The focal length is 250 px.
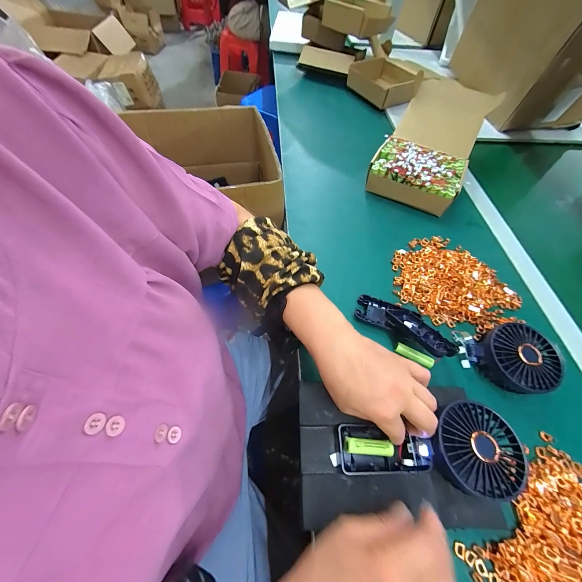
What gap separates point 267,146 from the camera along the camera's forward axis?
1.643 feet

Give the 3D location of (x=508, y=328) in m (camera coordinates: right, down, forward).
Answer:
(0.287, 0.049, 0.333)

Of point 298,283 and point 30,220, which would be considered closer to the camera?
point 30,220

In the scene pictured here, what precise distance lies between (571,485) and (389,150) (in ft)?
1.864

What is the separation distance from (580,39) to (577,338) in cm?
57.5

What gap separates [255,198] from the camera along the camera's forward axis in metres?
0.505

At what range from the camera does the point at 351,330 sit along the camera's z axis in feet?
0.856

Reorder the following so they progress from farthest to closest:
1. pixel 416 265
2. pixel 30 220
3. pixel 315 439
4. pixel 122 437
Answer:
pixel 416 265
pixel 315 439
pixel 122 437
pixel 30 220

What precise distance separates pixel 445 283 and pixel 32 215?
46.8 cm

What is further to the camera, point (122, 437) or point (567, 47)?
point (567, 47)

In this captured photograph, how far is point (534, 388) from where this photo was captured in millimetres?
303

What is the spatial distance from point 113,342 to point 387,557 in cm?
24.3

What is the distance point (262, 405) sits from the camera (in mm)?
502

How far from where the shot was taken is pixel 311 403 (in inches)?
11.59

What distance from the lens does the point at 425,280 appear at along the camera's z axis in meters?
0.404

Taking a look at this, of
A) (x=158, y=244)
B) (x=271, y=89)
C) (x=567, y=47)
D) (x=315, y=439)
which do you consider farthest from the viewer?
(x=271, y=89)

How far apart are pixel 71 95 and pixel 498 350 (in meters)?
0.482

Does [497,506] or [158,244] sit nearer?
[158,244]

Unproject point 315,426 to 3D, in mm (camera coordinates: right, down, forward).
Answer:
(28, 154, 287)

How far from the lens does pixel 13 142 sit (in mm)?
140

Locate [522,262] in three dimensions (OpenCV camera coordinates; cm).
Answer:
(41.9, -5.2, 45.6)

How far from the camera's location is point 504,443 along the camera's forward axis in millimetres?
263

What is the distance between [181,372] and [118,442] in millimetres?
61
